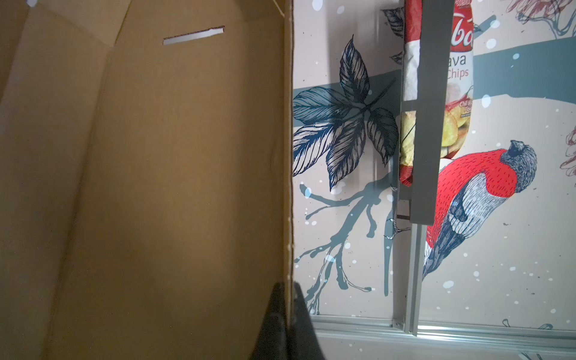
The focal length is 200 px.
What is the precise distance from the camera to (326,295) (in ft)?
2.08

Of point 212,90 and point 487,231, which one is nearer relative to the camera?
point 212,90

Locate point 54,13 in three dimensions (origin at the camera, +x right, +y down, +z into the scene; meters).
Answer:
(-0.167, -0.110, 0.145)

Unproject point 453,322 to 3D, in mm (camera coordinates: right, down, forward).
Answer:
(480, 385, 577)

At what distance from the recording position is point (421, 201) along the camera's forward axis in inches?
13.69

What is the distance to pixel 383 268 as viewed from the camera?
1.893ft

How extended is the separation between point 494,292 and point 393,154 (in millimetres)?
449

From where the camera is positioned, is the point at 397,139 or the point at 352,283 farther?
the point at 352,283

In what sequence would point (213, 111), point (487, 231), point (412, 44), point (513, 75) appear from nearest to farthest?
point (213, 111) → point (412, 44) → point (513, 75) → point (487, 231)

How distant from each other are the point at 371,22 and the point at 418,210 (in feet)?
1.21

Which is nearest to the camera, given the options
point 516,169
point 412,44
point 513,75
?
point 412,44

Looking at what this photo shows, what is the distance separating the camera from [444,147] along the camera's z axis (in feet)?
1.17

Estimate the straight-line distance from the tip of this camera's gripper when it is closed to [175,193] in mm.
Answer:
95

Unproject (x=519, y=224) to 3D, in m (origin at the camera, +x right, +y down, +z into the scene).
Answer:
(0.564, 0.106, 0.487)

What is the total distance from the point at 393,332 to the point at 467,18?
70.9 centimetres

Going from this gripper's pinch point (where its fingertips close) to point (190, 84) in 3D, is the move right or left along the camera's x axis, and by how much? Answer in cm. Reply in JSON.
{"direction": "left", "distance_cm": 7.0}

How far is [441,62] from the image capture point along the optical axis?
0.28m

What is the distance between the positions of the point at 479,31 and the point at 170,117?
0.58 meters

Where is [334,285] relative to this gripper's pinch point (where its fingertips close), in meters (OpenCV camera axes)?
(0.147, 0.257, 0.526)

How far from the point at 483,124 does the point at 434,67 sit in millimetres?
277

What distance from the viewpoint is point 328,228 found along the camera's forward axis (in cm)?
57.7

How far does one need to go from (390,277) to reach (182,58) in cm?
66.8

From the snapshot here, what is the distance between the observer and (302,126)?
512 millimetres

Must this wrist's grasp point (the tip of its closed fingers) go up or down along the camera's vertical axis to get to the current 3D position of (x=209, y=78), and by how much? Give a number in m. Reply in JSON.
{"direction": "up", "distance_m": 0.117}

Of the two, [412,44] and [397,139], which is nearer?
[412,44]

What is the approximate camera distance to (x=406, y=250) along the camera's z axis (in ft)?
1.80

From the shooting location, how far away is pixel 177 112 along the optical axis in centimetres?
14.5
